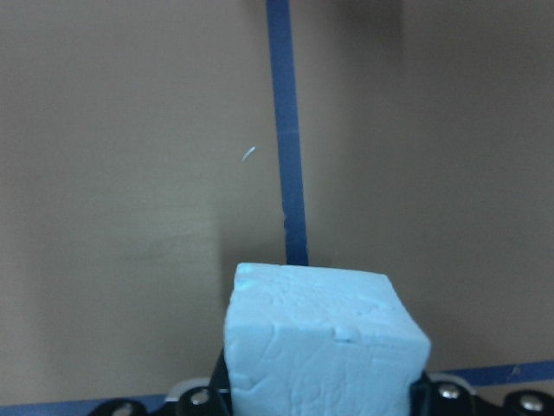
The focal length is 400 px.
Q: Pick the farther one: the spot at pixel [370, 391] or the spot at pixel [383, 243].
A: Of the spot at pixel [370, 391] and the spot at pixel [383, 243], the more remote from the camera is the spot at pixel [383, 243].
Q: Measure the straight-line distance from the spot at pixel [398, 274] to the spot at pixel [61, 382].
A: The segment joining the spot at pixel [398, 274] and the spot at pixel [61, 382] has a length of 16.7 centimetres.
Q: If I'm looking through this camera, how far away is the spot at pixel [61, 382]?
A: The photo places the spot at pixel [61, 382] at a depth of 18.9 centimetres.
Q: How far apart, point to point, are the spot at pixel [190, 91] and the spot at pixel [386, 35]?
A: The distance from the spot at pixel [190, 91] to the spot at pixel [386, 35] is 8.8 centimetres.
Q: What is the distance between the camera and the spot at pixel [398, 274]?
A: By my estimate, the spot at pixel [398, 274] is 18.7 centimetres from the camera.
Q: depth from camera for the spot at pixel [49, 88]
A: The spot at pixel [49, 88] appears at a camera distance of 17.2 centimetres.
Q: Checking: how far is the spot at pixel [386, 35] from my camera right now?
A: The spot at pixel [386, 35] sits 17.3 centimetres from the camera.
